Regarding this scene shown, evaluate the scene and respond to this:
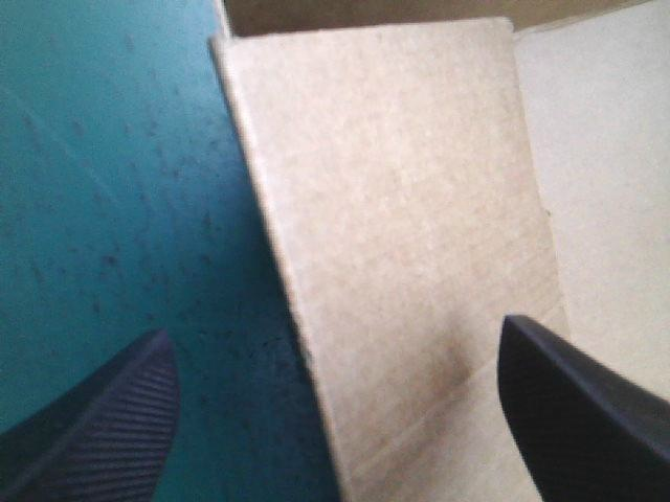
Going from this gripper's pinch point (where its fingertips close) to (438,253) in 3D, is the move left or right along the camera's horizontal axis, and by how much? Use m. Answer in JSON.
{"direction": "right", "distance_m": 0.024}

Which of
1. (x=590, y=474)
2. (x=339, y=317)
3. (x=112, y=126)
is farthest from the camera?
(x=112, y=126)

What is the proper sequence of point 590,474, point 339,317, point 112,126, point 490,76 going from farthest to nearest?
point 112,126
point 490,76
point 339,317
point 590,474

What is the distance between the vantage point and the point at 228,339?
0.710ft

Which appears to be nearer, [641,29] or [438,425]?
[438,425]

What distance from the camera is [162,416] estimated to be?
10.9cm

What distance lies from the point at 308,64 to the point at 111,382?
0.07 meters

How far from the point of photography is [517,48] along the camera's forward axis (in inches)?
8.60

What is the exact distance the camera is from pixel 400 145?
0.12 metres

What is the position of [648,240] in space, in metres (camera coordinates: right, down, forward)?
(0.141, 0.007, 0.232)

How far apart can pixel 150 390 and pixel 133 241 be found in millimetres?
117

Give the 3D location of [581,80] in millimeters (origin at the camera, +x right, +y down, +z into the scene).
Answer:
(106, -62, 222)

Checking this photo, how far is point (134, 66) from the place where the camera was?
202 mm

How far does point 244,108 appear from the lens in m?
0.09

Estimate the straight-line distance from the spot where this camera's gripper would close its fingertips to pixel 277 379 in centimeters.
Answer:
10.8

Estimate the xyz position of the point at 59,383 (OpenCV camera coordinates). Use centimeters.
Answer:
(-10.9, 6.4, 21.0)

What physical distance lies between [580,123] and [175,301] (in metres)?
0.19

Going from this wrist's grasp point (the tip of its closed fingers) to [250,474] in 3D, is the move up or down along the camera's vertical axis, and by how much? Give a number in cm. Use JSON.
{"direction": "down", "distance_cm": 7.5}

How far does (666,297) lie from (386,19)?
0.572ft

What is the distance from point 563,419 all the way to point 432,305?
0.129 ft

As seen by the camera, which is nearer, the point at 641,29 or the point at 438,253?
the point at 438,253

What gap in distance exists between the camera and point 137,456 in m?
0.10

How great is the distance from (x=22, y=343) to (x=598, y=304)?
0.795 ft

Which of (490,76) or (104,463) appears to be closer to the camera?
(104,463)

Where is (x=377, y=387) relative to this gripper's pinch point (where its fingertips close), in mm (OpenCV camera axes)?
(8, 3, -9)

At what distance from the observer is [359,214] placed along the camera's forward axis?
110 mm

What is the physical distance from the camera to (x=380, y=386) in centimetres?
11.2
